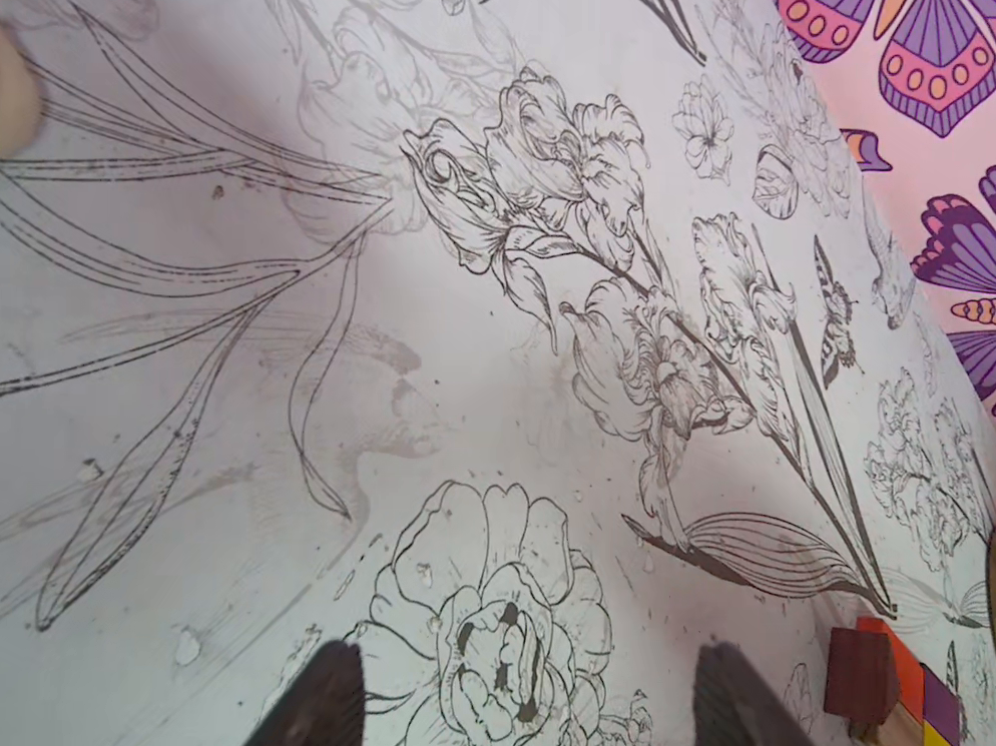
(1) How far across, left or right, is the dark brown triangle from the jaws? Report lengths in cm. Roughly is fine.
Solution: Centering the tool tip on the dark brown triangle calls for a sideways translation of 17 cm right.
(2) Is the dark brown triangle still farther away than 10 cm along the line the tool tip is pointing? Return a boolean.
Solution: True
